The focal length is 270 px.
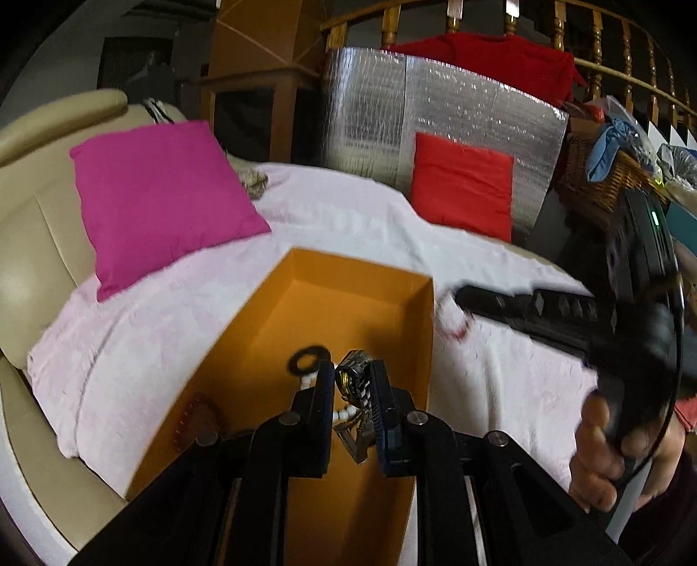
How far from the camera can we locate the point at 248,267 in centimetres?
43.7

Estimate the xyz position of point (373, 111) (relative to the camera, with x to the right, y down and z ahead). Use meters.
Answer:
(0.100, -0.749, 0.877)

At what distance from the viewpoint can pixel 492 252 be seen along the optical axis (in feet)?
2.047

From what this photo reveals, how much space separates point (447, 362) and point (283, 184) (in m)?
0.592

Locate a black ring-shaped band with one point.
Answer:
(307, 358)

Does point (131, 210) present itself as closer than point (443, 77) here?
Yes

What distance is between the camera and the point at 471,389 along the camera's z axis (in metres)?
0.286

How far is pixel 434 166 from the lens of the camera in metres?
0.858

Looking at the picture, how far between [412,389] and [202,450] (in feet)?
0.782

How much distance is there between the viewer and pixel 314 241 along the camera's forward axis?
0.550 metres

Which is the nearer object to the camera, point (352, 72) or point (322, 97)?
point (352, 72)

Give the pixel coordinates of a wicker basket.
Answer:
(616, 186)

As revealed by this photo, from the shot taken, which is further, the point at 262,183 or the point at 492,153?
the point at 492,153

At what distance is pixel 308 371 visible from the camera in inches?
10.81

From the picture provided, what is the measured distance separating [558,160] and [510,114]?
27.5cm

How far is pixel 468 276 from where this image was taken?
0.497 meters

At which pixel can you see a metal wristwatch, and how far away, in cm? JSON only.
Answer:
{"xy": [355, 385], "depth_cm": 12.7}

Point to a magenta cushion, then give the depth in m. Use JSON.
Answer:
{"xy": [160, 196], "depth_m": 0.381}

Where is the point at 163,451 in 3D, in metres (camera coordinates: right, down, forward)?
(-0.153, 0.127, 0.156)

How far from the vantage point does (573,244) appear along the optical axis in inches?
36.09

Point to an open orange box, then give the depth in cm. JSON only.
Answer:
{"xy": [348, 304], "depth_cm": 37.4}

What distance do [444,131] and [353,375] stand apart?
1.081m

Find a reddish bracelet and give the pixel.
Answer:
(196, 413)
